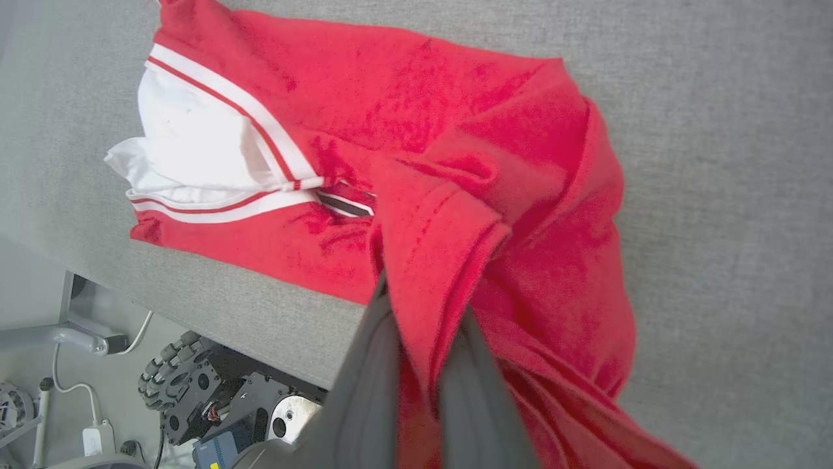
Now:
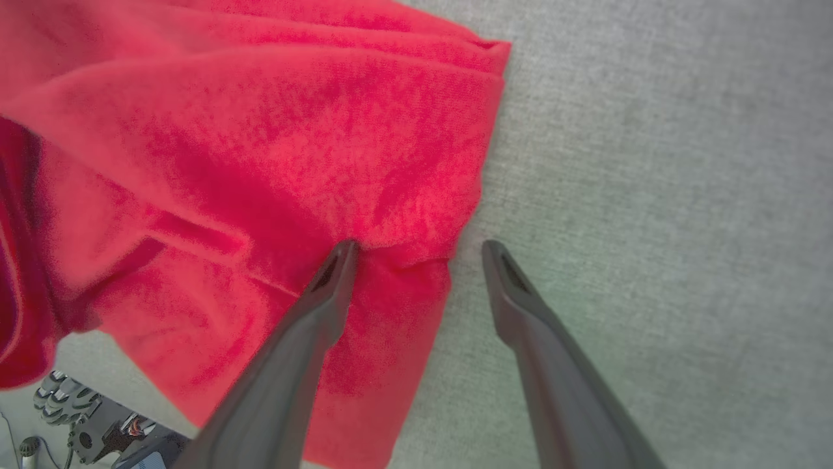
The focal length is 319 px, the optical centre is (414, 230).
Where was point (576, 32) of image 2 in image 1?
[495, 29]
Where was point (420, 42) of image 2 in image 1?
[403, 50]
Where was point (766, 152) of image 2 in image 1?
[630, 76]
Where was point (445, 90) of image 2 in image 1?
[417, 73]
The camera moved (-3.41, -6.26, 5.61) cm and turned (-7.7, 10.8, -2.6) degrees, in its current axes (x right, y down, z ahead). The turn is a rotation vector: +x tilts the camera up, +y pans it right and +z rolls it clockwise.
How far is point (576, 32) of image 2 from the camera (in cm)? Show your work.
In image 1: (495, 29)
Lens distortion: small
With the camera's turn undone = (495, 29) rotated by (7.7, -10.8, 2.6) degrees = (449, -25)
Parallax in x = 449 - 576 = -127 px
Pixels from centre = 449 - 414 = 35 px
Depth = (focal length * move right - pixels from centre * move ahead) / parallax = (319 * (-3.41) - 35 * 5.61) / (-127) = (-1087.79 - 196.35) / (-127) = -1284.14 / (-127) = 10.1 cm
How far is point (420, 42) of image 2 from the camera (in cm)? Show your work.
In image 1: (403, 50)
Lens distortion: small
With the camera's turn undone = (403, 50) rotated by (7.7, -10.8, 2.6) degrees = (348, -19)
Parallax in x = 348 - 420 = -72 px
Pixels from centre = 348 - 414 = -66 px
Depth = (focal length * move right - pixels from centre * move ahead) / parallax = (319 * (-3.41) - (-66) * 5.61) / (-72) = (-1087.79 - (-370.26)) / (-72) = -717.53 / (-72) = 10.0 cm
